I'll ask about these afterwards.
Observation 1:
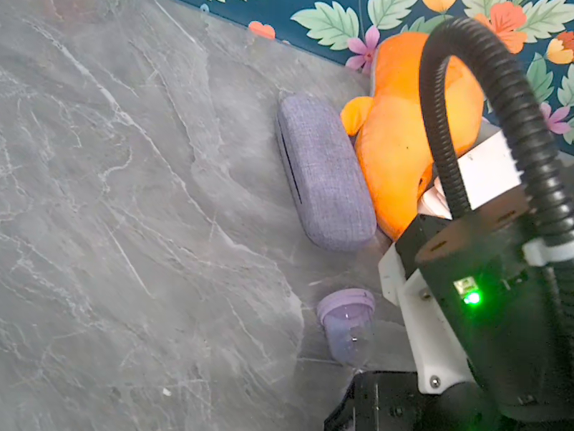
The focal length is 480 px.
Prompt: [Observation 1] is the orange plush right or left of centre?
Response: Right

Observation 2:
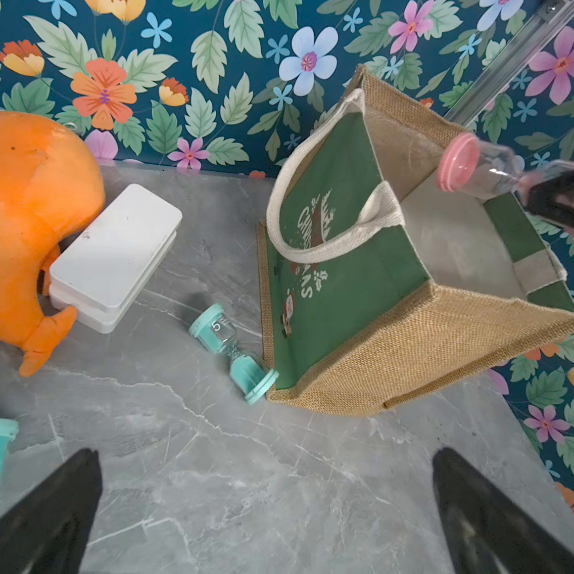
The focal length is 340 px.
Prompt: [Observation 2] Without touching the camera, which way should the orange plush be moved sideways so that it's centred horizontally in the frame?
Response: Right

